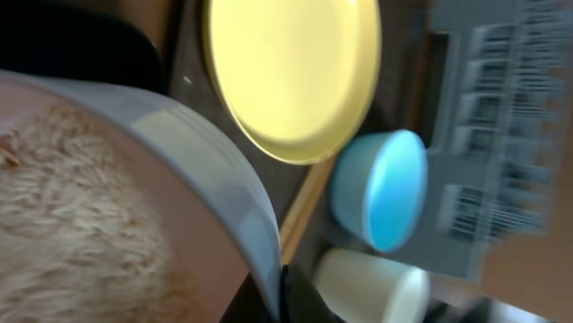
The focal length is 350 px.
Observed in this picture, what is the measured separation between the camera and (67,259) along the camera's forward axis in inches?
4.26

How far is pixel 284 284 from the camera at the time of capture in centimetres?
7.9

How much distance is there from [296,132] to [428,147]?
0.766 feet

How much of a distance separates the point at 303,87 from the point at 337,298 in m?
0.192

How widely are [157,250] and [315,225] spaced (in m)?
0.232

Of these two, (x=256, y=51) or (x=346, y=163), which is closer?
(x=256, y=51)

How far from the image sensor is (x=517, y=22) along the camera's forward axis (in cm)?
39.2

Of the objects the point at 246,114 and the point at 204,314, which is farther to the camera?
the point at 246,114

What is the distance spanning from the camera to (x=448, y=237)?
1.420 feet

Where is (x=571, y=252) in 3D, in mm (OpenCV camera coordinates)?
(667, 214, 849)

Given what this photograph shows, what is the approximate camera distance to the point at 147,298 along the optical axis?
0.397ft

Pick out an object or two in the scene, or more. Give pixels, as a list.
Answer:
- bowl (195, 165)

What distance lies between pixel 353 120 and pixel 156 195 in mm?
232

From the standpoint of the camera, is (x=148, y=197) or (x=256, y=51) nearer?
(x=148, y=197)

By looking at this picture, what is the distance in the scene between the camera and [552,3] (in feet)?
2.021

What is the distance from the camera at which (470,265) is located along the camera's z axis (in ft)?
1.369

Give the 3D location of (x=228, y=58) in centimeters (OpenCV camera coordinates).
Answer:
(-3.8, -6.8, 23.0)

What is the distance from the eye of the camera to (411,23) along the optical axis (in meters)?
0.410
